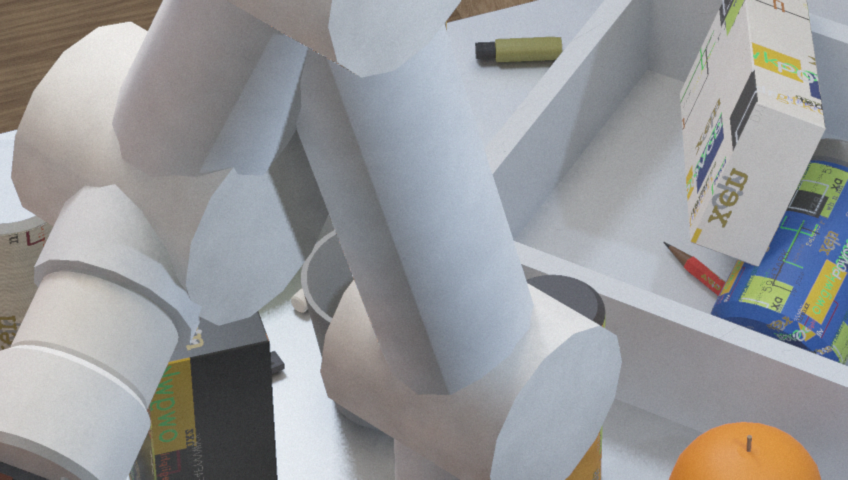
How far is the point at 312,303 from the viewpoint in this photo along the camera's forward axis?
2078 millimetres

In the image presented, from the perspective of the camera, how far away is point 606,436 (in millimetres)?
2124

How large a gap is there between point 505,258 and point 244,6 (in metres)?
0.252

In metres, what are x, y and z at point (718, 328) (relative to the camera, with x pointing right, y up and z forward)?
(0.155, -0.047, 2.076)

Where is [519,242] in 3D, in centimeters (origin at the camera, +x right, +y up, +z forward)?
(5.4, -0.1, 222.9)

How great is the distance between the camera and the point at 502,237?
1.782m

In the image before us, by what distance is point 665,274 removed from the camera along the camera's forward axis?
2208mm

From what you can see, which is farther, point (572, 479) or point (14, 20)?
point (14, 20)

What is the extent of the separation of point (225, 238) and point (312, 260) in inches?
15.73

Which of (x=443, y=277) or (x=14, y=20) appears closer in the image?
(x=443, y=277)

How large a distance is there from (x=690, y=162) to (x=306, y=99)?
0.548m

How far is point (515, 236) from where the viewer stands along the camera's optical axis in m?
2.229

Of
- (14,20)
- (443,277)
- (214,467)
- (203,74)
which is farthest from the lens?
(14,20)

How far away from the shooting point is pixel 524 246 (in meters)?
2.123

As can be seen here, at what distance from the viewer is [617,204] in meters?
2.250

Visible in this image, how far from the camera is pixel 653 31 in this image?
7.583ft

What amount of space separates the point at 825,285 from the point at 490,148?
0.692 ft
